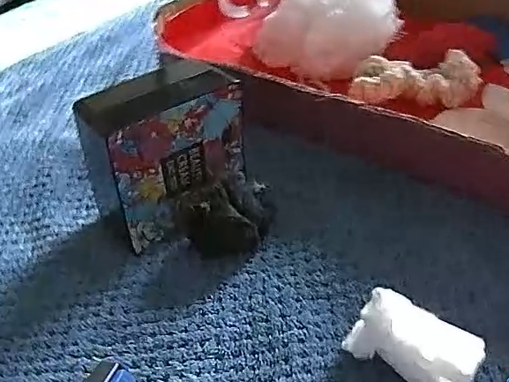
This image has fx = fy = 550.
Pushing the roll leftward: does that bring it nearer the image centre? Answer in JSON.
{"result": "yes"}
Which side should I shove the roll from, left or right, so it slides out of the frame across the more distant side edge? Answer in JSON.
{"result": "right"}
